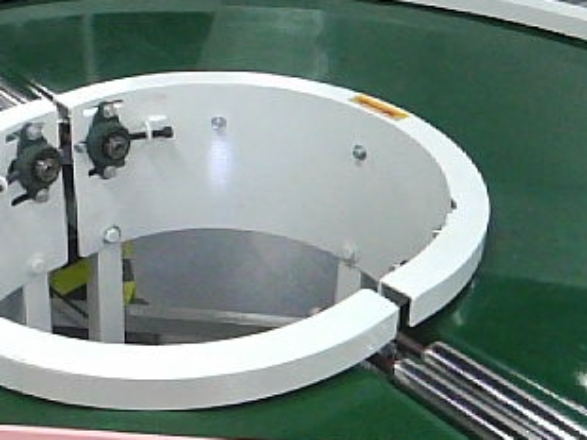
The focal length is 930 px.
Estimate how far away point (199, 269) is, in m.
2.30
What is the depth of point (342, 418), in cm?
73.7
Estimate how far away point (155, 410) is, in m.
0.73
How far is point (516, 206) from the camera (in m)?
1.04
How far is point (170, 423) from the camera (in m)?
0.72
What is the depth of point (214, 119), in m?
1.26
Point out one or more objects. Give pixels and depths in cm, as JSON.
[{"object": "white inner ring guard", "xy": [365, 182], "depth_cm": 118.9}]
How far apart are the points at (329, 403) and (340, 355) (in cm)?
3.9
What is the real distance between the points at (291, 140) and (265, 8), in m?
0.47
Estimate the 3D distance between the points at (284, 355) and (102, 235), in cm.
57.5
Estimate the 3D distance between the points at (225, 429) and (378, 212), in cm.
51.7
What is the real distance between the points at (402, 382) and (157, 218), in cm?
58.7
